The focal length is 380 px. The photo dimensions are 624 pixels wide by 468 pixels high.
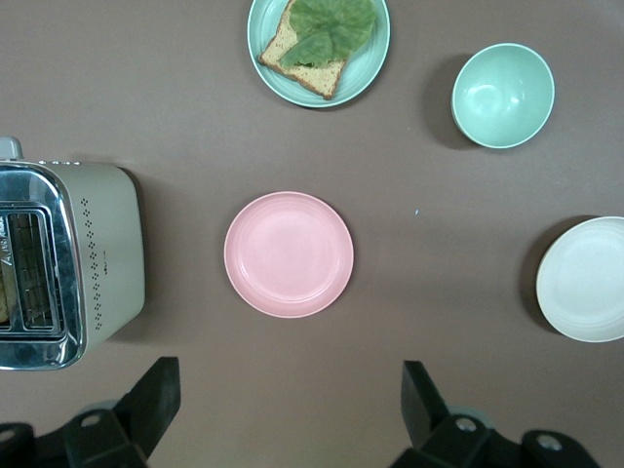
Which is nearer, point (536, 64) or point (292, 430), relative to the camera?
point (536, 64)

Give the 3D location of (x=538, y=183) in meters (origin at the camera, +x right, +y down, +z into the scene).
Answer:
(0.338, -0.082, 0.568)

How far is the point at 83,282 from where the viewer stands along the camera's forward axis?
0.452m

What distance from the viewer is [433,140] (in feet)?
1.851

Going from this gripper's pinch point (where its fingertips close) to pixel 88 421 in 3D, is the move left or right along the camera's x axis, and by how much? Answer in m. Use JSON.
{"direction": "left", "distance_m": 0.052}

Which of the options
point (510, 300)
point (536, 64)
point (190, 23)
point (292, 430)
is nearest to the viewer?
point (536, 64)

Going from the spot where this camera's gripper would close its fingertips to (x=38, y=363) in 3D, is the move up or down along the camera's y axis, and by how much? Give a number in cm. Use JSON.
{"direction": "down", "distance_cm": 9.5}

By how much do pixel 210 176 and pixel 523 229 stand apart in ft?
1.609

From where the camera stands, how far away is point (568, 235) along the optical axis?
0.552 metres

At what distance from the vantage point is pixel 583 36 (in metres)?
0.533

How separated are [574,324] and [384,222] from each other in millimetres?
329

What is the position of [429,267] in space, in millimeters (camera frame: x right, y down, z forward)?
(180, 46, 595)

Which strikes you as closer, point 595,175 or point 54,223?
point 54,223

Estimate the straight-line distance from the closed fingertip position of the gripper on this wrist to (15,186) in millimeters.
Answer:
434

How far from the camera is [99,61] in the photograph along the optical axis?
0.561 meters

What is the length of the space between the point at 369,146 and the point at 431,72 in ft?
0.453

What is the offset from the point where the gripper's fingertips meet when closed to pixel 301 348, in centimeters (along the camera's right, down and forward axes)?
(-1.2, 12.1, 46.1)

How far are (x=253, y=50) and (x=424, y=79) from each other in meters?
0.251

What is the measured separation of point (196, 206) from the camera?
1.948 feet

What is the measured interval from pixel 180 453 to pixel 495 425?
1.797 feet

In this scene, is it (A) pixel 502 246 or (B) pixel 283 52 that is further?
(A) pixel 502 246

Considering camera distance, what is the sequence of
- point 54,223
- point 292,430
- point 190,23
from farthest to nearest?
point 292,430 > point 190,23 > point 54,223

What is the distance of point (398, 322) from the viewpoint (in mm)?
611

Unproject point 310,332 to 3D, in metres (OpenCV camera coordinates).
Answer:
(-0.007, 0.156, 0.621)

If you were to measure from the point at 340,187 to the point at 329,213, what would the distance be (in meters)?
0.043

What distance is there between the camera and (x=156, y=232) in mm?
602

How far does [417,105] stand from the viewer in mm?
557
